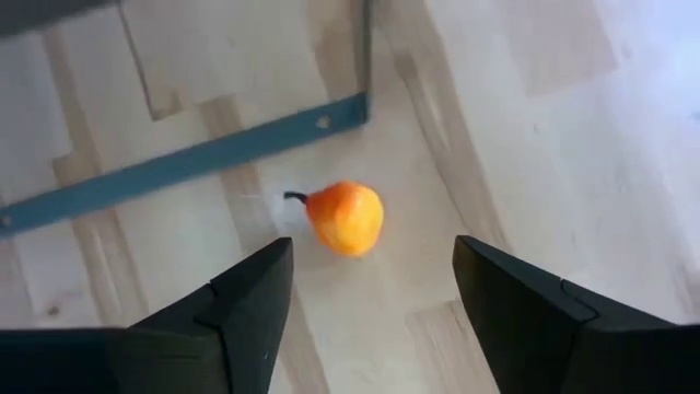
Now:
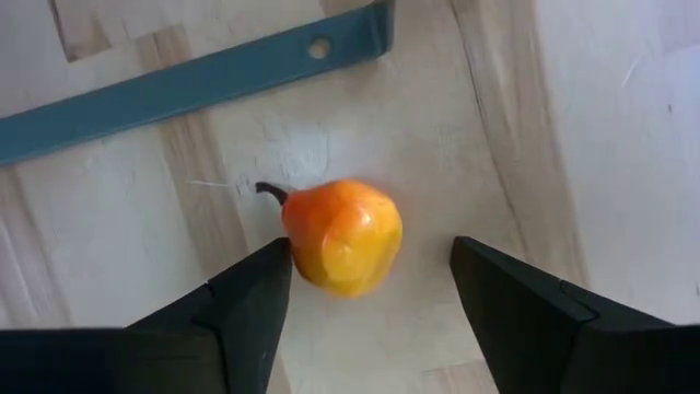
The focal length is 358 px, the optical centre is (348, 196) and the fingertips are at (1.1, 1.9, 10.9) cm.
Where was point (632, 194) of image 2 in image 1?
[524, 180]
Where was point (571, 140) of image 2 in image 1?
[483, 149]
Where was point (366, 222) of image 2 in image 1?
[360, 202]
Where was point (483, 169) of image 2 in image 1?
[431, 172]
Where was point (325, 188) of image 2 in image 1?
[332, 187]
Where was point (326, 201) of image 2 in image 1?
[334, 194]
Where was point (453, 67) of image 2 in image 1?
[408, 123]
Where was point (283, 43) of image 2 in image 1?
[301, 119]
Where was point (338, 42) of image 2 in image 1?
[335, 117]
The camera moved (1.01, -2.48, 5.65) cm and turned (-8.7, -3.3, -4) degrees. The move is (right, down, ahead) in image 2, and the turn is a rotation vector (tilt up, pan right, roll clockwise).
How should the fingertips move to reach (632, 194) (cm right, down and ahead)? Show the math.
Same point in image 1: (524, 180)
Lens distortion: small
With the camera's turn undone = (524, 180) rotated by (8.7, 3.3, 4) degrees = (556, 137)
Shift in x = 556 - 632 = -76 px
Pixels from centre = 556 - 348 = 208 px
Depth = (focal length * move right - pixels from centre * move ahead) / shift = (358 * 1.01 - 208 * 5.65) / (-76) = (361.58 - 1175.2) / (-76) = -813.62 / (-76) = 10.7 cm
Right of the camera = (x - centre x) * depth / focal length = (632 - 348) * 10.7 / 358 = 8.5 cm
Down from the camera = (y - centre y) * depth / focal length = (194 - 196) * 10.7 / 358 = -0.1 cm
Offset = (right, down, depth) - fingertips = (8.5, -0.1, 10.7) - (1.1, 1.9, 10.9) = (7.4, -2.0, -0.2) cm
Between the fingers? no
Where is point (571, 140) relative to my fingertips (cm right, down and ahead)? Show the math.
Same point in image 1: (483, 149)
Lens distortion: small
With the camera's turn undone = (483, 149) rotated by (8.7, 3.3, 4) degrees = (517, 101)
Shift in x = 517 - 571 = -54 px
Pixels from centre = 517 - 348 = 169 px
Depth = (focal length * move right - pixels from centre * move ahead) / shift = (358 * 1.01 - 169 * 5.65) / (-54) = (361.58 - 954.85) / (-54) = -593.27 / (-54) = 11.0 cm
Right of the camera = (x - centre x) * depth / focal length = (571 - 348) * 11.0 / 358 = 6.9 cm
Down from the camera = (y - centre y) * depth / focal length = (140 - 196) * 11.0 / 358 = -1.7 cm
Offset = (right, down, depth) - fingertips = (6.9, -1.7, 11.0) - (1.1, 1.9, 10.9) = (5.8, -3.6, 0.1) cm
Between the fingers? no
